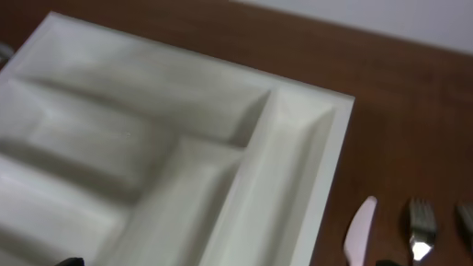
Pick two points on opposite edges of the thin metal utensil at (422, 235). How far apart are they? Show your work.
True size: about 2.6 cm
Opposite edges: (410, 236), (435, 235)
Size in the image = sqrt((435 - 410)^2 + (236 - 235)^2) = 25 px
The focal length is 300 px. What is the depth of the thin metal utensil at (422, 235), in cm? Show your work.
Depth = focal length * true size / size in the image = 300 * 2.6 / 25 = 31.2 cm
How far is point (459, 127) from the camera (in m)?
0.392
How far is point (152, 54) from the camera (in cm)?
39.9
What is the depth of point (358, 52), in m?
0.457
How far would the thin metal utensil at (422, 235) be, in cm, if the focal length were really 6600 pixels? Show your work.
Depth = focal length * true size / size in the image = 6600 * 2.6 / 25 = 686.4 cm
